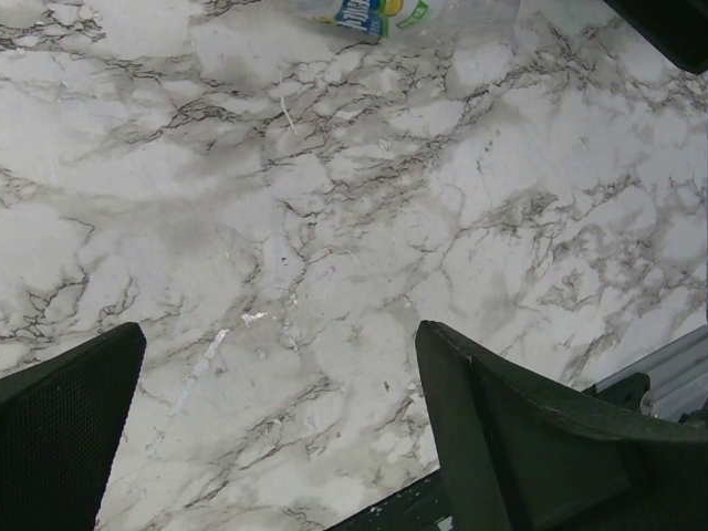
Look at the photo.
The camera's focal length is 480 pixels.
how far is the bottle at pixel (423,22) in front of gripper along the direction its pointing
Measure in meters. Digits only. 0.228
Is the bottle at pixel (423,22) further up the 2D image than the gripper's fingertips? yes
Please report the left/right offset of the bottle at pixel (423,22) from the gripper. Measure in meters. 0.085 to the right
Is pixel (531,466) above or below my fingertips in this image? below
